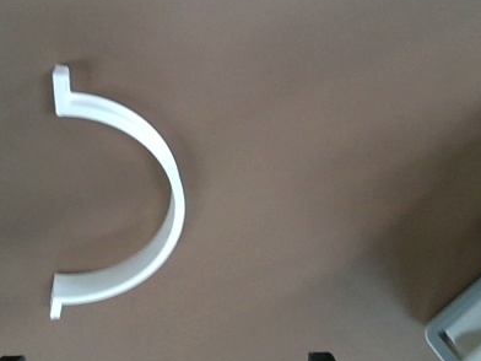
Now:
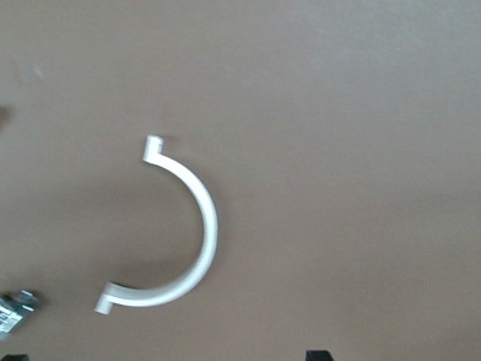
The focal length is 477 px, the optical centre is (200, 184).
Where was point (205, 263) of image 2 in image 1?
[177, 225]
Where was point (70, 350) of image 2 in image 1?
[30, 356]
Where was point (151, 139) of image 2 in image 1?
[53, 75]
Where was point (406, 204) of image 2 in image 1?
[429, 85]
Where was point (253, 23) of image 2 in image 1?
out of view
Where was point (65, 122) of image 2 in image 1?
out of view
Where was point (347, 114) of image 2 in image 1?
out of view
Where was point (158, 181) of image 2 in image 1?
[82, 131]
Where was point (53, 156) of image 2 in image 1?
out of view
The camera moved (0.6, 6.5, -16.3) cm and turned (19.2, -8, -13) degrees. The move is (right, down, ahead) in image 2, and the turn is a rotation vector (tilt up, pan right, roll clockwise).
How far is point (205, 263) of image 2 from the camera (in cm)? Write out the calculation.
Match in image 1: (177, 225)
Lens distortion: small
Without the rotation = (177, 225) rotated by (-19.2, 8, 13) degrees = (216, 397)
Disparity in y = 397 - 263 = 134 px
Pixels from centre = 397 - 184 = 213 px
Depth = (focal length · move down - pixels from centre · move ahead) / disparity = (477 · 6.5 - 213 · (-16.3)) / 134 = (3100.5 - (-3471.9)) / 134 = 6572.4 / 134 = 49.0 cm
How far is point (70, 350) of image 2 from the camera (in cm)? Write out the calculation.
Match in image 1: (30, 356)
Lens distortion: small
Without the rotation = (30, 356) rotated by (-19.2, 8, 13) degrees = (20, 508)
Disparity in y = 508 - 350 = 158 px
Pixels from centre = 508 - 184 = 324 px
Depth = (focal length · move down - pixels from centre · move ahead) / disparity = (477 · 6.5 - 324 · (-16.3)) / 158 = (3100.5 - (-5281.2)) / 158 = 8381.7 / 158 = 53.0 cm
